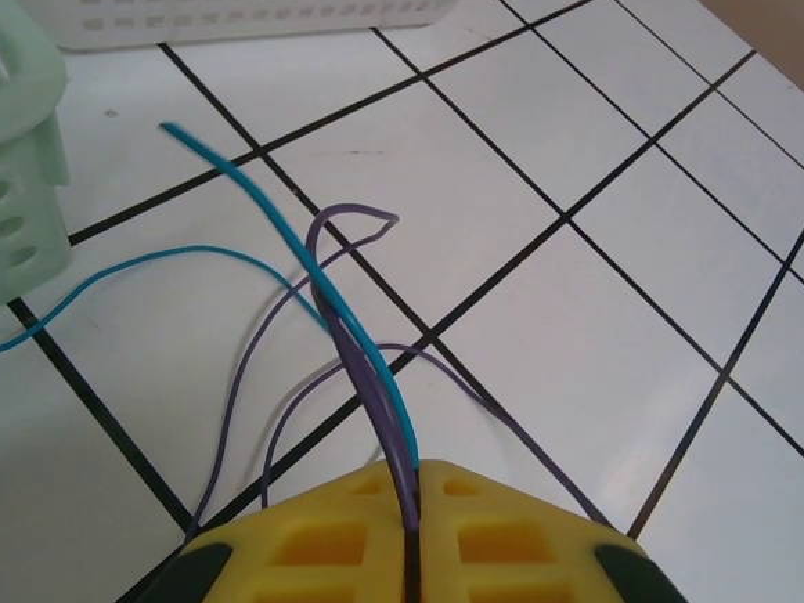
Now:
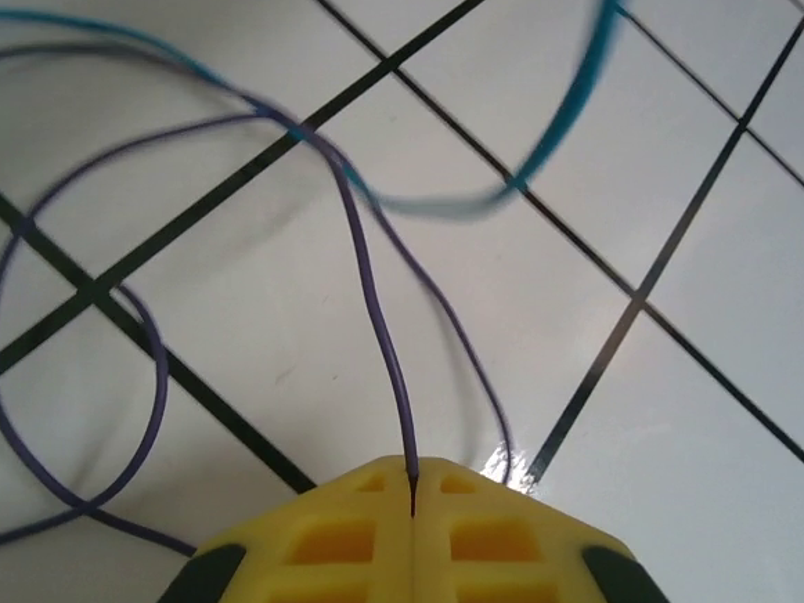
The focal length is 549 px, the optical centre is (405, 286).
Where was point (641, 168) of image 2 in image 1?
[632, 420]
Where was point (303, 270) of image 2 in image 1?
hidden
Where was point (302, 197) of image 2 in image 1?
[356, 455]
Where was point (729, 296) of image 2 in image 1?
[708, 542]
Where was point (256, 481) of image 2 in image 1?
out of view
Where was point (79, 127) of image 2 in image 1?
[200, 400]
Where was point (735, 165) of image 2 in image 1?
[717, 413]
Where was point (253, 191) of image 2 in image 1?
[320, 451]
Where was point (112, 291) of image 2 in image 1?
hidden
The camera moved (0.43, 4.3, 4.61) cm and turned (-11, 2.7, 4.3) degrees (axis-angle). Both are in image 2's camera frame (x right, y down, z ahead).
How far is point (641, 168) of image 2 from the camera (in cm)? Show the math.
In image 1: (632, 420)
Lens distortion: small
With the camera's turn undone = (632, 420) rotated by (11, -2.7, -4.3) degrees = (602, 295)
Shift in y = 295 - 168 = 127 px
Pixels from centre = 295 - 286 = 9 px
Depth = (focal length * move down - pixels from centre * move ahead) / shift = (549 * 4.3 - 9 * 4.61) / 127 = (2360.7 - 41.49) / 127 = 2319.21 / 127 = 18.3 cm
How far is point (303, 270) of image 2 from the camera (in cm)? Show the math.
In image 1: hidden, so can't triangulate
Depth: about 12.9 cm
